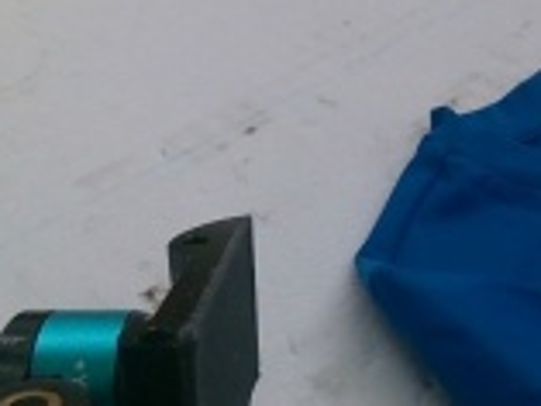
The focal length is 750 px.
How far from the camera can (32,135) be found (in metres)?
0.242

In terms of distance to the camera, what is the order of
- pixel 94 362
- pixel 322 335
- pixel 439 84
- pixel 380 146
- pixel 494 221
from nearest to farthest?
pixel 94 362 → pixel 322 335 → pixel 494 221 → pixel 380 146 → pixel 439 84

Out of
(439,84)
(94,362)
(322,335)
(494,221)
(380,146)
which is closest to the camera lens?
(94,362)

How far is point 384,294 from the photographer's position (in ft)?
0.572

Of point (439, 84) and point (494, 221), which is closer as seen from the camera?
point (494, 221)

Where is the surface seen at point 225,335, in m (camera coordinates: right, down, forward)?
(-0.005, 0.017, 0.094)

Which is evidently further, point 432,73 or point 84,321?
point 432,73

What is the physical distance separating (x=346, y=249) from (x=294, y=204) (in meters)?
0.023

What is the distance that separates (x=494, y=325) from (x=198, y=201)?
0.311ft

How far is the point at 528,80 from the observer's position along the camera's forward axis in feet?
0.906

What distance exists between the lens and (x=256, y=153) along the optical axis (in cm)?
24.3

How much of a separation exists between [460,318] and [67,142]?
0.136 m

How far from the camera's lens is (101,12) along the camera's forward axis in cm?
30.0

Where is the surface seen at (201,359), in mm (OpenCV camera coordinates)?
(-7, 17, 82)

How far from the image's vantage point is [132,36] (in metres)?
0.289

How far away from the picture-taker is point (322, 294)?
0.200m

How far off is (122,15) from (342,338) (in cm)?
16.9

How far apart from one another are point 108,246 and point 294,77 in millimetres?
102

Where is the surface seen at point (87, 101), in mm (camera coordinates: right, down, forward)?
(-59, -33, 257)

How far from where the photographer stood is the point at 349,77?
0.278m

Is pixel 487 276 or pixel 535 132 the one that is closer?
pixel 487 276

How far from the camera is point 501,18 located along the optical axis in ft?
1.052

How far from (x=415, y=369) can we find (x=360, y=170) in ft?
0.254
